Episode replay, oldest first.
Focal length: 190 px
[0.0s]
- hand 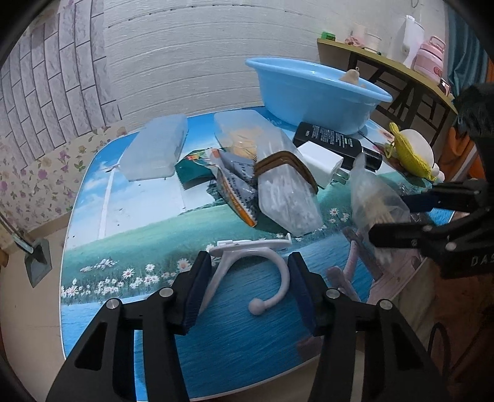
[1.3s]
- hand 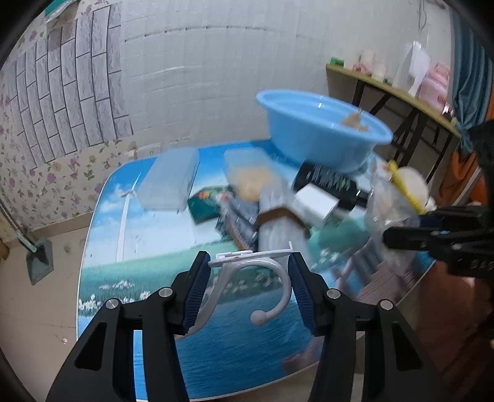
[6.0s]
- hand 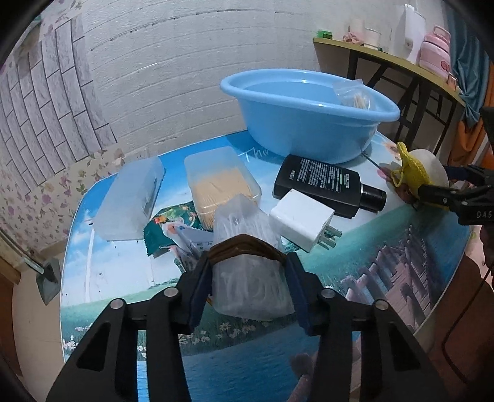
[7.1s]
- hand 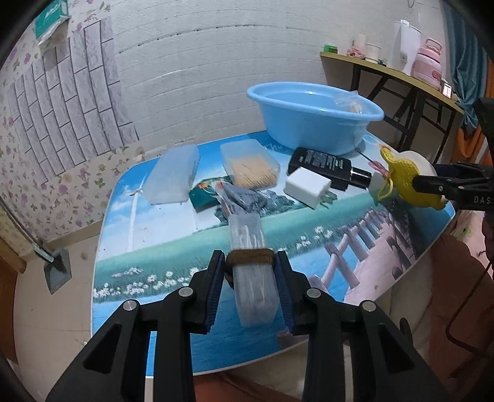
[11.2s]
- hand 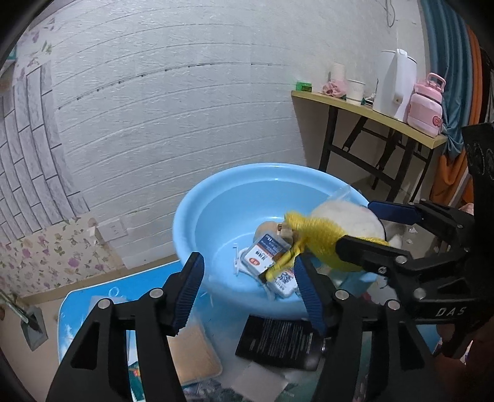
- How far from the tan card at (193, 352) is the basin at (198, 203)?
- It's about 18.7 cm.
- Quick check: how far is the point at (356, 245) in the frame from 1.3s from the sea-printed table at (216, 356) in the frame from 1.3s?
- 18.5 cm or so.
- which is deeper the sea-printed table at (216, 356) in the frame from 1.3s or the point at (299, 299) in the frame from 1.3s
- It's the sea-printed table at (216, 356) in the frame from 1.3s.
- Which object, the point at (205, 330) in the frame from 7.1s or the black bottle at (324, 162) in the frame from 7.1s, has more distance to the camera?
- The black bottle at (324, 162) in the frame from 7.1s, I'd say.
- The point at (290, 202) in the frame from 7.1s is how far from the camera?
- Somewhere near 22.5 cm.
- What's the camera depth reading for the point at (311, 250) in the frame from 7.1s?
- Around 17.8 cm.
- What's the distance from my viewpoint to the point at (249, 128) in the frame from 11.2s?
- 69.3 cm.
